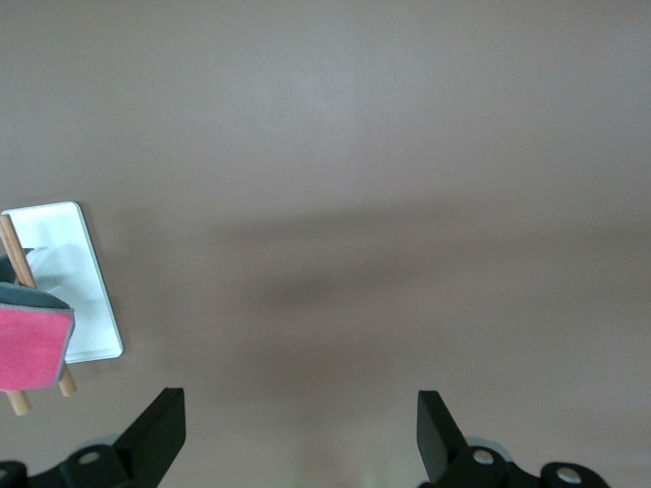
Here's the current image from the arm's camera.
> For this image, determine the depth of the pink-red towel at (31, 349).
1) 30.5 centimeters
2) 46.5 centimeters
2)
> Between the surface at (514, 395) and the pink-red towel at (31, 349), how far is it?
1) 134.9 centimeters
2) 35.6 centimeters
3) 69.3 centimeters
3)
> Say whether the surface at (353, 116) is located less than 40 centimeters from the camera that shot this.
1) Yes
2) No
2)
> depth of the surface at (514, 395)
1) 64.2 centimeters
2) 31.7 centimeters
1)
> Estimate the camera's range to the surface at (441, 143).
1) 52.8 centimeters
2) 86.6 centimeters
1)
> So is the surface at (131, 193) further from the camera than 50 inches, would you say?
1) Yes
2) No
2)
